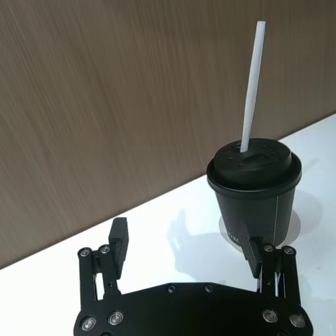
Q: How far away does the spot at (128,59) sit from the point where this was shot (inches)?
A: It's about 13.2 inches away.
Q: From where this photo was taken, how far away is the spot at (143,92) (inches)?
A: Its depth is about 14.1 inches.
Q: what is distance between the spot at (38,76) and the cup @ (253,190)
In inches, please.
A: roughly 9.9 inches
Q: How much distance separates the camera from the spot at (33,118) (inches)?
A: 12.4 inches or so.
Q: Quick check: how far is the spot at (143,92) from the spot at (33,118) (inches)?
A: Roughly 5.3 inches in a straight line.
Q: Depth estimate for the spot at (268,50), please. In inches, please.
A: About 16.4 inches from the camera.
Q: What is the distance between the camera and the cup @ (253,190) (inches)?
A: It's 8.9 inches away.
